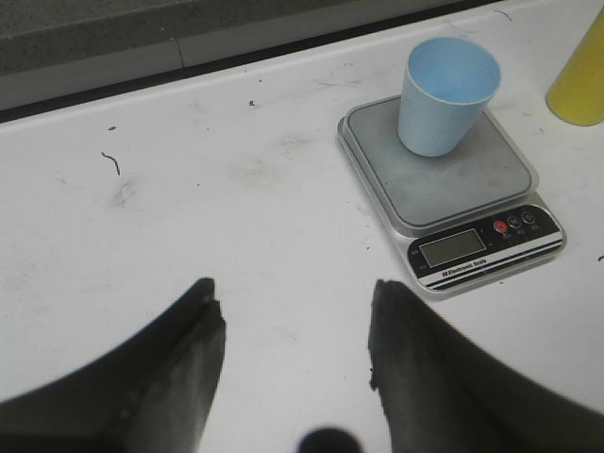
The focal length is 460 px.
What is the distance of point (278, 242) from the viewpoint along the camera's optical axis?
0.419 m

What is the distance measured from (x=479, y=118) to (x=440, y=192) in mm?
100

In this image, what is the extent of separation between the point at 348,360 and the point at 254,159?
0.705ft

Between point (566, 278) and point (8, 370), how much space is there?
46.2 cm

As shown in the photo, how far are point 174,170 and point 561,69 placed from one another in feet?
1.507

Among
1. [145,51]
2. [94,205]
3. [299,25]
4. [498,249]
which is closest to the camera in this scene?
[498,249]

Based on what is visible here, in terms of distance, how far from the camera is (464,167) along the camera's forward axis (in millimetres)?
423

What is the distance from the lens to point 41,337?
0.369 metres

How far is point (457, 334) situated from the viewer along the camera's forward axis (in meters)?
0.091

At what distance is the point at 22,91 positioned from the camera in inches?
18.53

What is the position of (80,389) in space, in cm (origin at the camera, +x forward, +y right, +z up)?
(7.0, -3.3, -2.8)

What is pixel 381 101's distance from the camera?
1.510ft

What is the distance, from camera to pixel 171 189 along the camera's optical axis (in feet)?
1.463

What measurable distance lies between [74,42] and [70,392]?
17.60 inches

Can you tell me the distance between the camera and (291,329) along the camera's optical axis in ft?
1.242

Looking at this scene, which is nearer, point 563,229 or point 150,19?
point 563,229

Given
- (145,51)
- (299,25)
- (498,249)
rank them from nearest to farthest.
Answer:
(498,249)
(145,51)
(299,25)

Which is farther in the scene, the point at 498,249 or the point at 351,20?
the point at 351,20

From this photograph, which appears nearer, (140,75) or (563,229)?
(563,229)

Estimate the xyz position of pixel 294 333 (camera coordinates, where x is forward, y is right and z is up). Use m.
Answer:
(0.377, -0.006, -0.104)

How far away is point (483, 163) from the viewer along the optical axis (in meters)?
0.426

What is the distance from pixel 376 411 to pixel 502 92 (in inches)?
14.73

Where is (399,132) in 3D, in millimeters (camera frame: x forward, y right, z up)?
(428, 90, 67)
